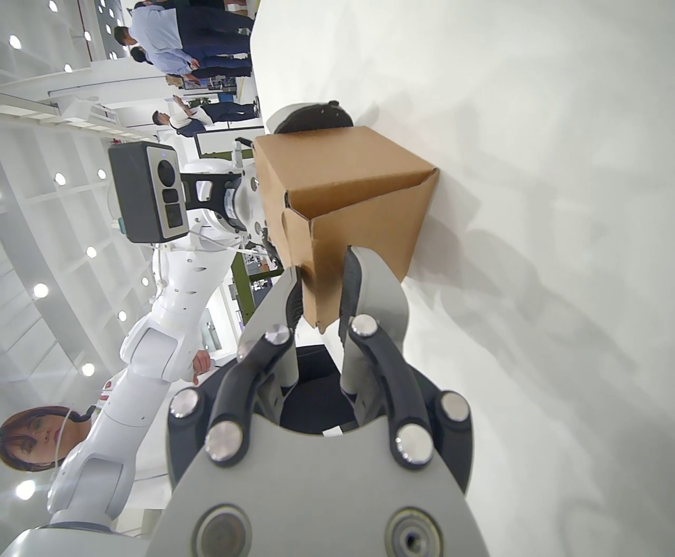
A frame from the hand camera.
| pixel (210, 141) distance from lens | 1376 millimeters |
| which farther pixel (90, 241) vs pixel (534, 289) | pixel (90, 241) |
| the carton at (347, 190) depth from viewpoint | 117 millimeters |
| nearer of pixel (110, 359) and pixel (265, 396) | pixel (265, 396) |
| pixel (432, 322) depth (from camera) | 168 millimeters |
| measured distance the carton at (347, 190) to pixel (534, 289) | 90 millimeters |
